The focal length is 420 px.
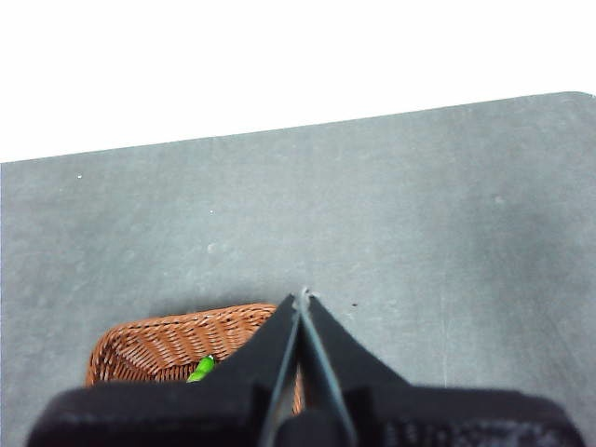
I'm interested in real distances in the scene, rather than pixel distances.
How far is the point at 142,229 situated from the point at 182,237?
0.057 m

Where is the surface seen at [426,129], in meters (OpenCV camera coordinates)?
(0.167, -0.128, 0.582)

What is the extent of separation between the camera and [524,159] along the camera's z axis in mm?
536

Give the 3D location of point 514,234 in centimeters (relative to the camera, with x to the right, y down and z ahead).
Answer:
(23.8, 1.4, 48.1)

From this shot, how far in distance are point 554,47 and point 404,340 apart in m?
0.400

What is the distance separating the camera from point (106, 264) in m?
0.514

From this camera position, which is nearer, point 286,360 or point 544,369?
point 286,360

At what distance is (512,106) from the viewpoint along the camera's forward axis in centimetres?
58.7

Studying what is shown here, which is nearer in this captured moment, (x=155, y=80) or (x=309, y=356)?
(x=309, y=356)

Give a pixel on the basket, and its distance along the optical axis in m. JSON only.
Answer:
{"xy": [167, 345], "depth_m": 0.401}

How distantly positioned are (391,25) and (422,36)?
1.57 inches

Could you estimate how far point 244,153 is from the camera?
0.594m

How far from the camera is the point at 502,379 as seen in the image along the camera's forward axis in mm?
399

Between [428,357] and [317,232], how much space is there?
7.35 inches

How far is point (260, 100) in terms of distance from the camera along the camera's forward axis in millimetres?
560

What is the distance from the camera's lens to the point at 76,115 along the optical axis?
569mm

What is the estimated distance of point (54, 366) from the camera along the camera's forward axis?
452 millimetres

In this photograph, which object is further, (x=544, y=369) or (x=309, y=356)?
(x=544, y=369)
